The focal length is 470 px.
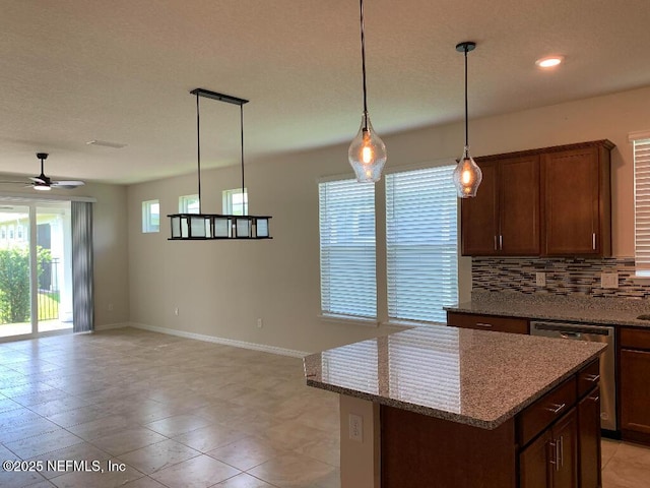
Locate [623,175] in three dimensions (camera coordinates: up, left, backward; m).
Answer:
(0.56, -2.43, -3.81)

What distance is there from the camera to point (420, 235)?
504 centimetres

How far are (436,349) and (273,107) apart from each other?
100 inches

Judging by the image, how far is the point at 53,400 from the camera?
15.4 feet

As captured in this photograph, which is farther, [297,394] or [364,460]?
[297,394]

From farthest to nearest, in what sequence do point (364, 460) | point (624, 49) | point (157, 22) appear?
point (624, 49) → point (157, 22) → point (364, 460)

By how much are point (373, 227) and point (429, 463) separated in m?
3.70

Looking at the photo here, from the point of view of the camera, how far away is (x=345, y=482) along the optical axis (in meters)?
2.13

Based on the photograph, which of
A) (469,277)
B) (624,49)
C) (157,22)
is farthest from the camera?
(469,277)

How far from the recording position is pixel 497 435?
1.74 m

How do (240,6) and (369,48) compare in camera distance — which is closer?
(240,6)

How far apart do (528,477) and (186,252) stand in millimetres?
6918

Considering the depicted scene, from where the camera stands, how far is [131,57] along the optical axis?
2936 millimetres

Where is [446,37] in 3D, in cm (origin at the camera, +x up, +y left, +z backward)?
(121, -71, -272)

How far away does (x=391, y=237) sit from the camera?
5.27 metres

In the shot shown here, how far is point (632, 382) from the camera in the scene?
3287 mm

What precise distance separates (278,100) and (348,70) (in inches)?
32.3

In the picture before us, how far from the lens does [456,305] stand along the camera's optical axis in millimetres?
4445

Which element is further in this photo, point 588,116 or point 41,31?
point 588,116

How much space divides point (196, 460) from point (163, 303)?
5.50m

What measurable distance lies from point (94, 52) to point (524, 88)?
3.10 meters

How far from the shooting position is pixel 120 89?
11.6 ft

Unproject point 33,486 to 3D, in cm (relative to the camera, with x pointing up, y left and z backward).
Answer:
(-154, 186, -297)
